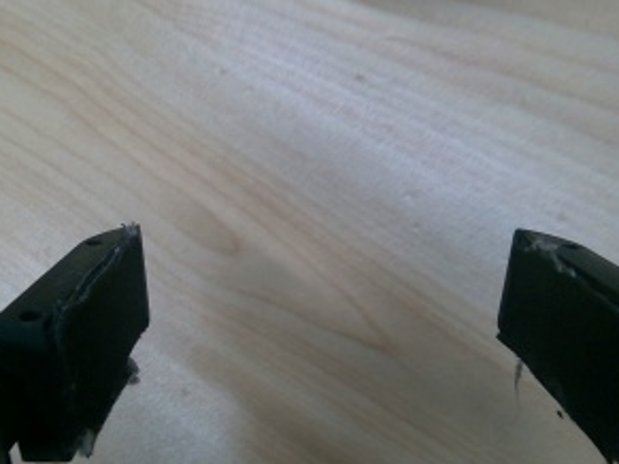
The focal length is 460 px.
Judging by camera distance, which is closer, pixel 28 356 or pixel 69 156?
pixel 28 356

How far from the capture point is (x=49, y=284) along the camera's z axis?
7.0 centimetres

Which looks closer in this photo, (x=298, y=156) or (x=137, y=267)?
(x=137, y=267)

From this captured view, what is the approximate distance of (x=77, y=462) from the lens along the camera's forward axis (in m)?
0.119

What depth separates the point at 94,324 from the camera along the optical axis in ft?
0.236

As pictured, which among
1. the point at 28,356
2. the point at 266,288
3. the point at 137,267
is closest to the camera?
the point at 28,356

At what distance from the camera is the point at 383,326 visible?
0.413 ft

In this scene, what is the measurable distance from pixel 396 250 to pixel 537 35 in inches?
3.02

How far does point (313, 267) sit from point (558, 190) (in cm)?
7.1

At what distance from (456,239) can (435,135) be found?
0.100ft

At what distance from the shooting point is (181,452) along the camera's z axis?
4.73 inches

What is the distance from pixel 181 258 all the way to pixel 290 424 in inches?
2.11

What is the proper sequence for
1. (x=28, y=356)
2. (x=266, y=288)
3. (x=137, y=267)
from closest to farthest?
(x=28, y=356)
(x=137, y=267)
(x=266, y=288)

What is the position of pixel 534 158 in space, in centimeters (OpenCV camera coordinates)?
(6.3, -2.1, 13.4)

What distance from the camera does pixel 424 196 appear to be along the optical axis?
0.132 m

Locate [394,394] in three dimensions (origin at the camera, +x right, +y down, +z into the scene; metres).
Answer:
(0.022, 0.043, 0.123)

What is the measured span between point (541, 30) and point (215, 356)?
13.3 cm

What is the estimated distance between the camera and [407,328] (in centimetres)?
12.6

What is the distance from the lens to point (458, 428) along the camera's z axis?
0.401ft

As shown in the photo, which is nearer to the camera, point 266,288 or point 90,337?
point 90,337

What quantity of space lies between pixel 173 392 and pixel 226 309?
0.086 ft

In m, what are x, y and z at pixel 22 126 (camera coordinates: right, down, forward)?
(-0.086, -0.032, 0.133)

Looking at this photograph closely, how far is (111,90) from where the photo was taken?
135 millimetres
